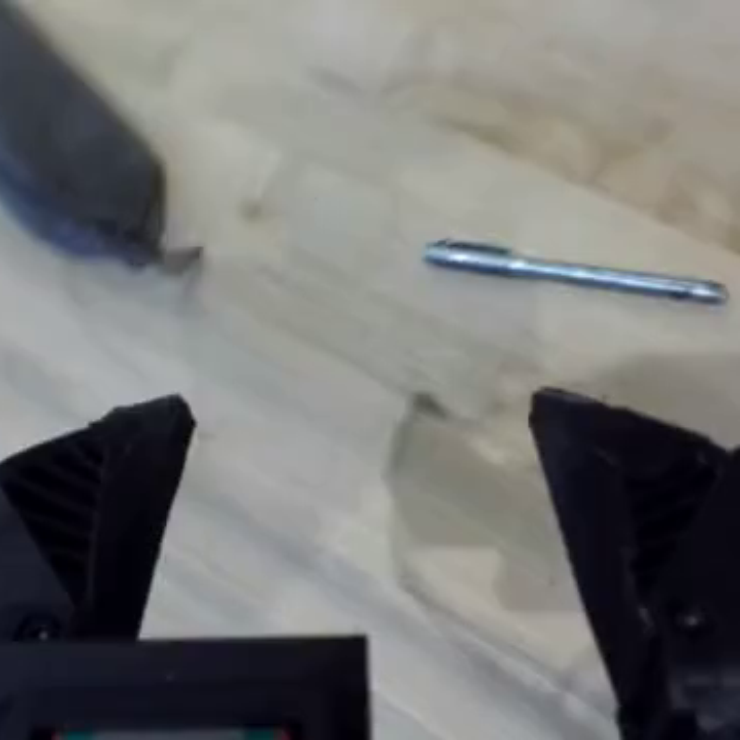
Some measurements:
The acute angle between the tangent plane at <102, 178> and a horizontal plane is 69 deg.
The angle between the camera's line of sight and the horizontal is 75 deg.
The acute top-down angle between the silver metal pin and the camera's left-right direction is 10 deg.
